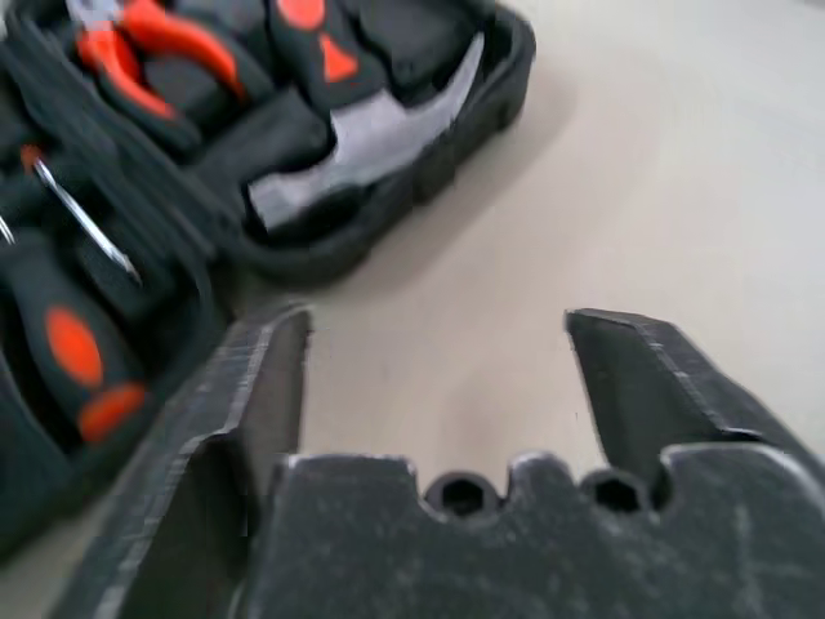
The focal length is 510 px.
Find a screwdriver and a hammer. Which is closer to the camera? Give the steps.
Screwdriver: at (90, 373), depth ≈ 14.8 cm
Hammer: at (382, 136), depth ≈ 17.5 cm
Depths: 14.8 < 17.5
Answer: screwdriver
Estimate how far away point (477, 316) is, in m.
0.166
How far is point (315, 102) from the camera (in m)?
0.190
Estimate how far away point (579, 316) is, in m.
0.097
